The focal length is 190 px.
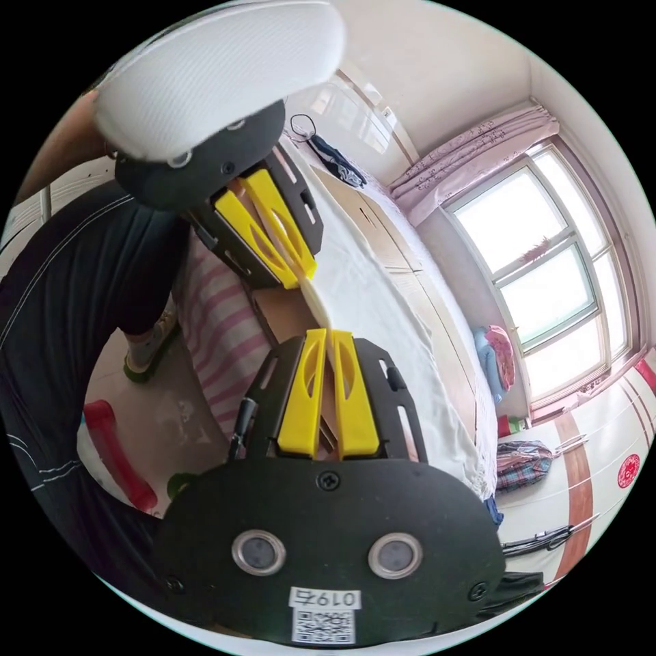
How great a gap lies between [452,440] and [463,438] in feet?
0.204

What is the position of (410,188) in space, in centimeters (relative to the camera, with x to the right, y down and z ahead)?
(115.8, -208.2, 221.1)

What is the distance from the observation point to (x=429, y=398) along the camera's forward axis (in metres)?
0.447

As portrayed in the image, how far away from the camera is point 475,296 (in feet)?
7.672

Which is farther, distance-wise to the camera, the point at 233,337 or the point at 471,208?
the point at 471,208

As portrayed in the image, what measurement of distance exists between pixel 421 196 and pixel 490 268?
60.30 inches

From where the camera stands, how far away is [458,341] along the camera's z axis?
1.135m

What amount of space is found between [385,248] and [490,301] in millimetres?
2535

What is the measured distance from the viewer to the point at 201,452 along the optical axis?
25.30 inches

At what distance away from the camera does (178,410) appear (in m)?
0.660

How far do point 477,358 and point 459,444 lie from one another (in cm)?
183.5

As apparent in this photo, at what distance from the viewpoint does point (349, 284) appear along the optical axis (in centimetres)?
40.9

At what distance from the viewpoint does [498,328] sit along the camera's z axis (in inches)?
74.82

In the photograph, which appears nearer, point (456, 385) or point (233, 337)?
point (233, 337)

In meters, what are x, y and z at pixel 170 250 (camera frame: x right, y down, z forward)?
(-0.306, -0.154, 0.268)

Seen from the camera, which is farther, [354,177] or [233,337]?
[354,177]

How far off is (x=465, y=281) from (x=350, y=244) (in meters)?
2.741

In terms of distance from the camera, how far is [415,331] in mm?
536

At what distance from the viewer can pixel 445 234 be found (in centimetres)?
234.4

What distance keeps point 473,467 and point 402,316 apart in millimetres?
516

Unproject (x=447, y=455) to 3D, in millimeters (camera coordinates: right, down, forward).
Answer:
(311, 329, 392)

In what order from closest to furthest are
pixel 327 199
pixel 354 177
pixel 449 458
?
pixel 449 458 < pixel 327 199 < pixel 354 177

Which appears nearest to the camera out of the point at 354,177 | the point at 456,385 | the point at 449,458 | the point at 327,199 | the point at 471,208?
the point at 449,458
